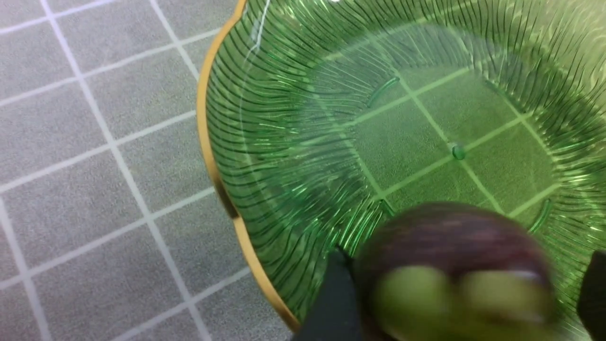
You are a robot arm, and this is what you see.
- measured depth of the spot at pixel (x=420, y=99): 0.23 metres
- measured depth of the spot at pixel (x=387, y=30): 0.24 metres
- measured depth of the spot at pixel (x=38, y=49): 0.20 metres
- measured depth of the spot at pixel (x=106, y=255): 0.17 metres
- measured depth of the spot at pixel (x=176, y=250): 0.17 metres
